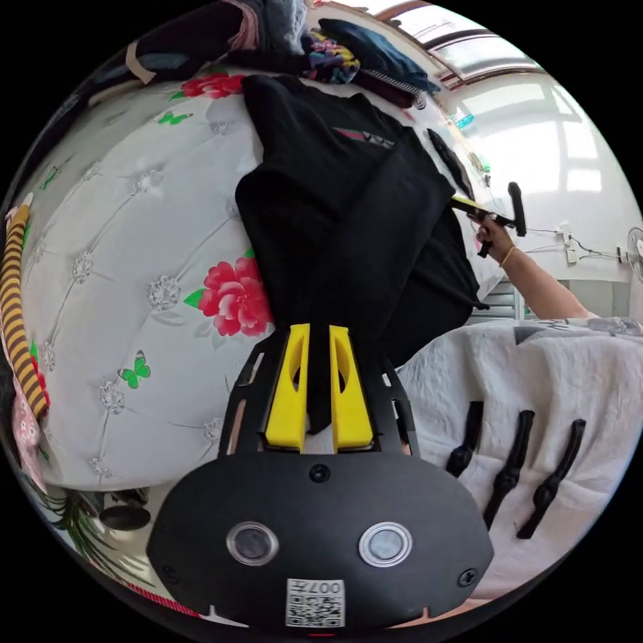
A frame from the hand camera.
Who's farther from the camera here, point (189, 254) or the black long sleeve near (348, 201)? the black long sleeve near (348, 201)
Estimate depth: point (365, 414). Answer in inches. about 2.7 in
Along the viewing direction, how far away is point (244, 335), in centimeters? about 17.6 cm
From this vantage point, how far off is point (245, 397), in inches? about 2.9 in
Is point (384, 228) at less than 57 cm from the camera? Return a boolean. true
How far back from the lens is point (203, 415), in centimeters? about 15.3 cm
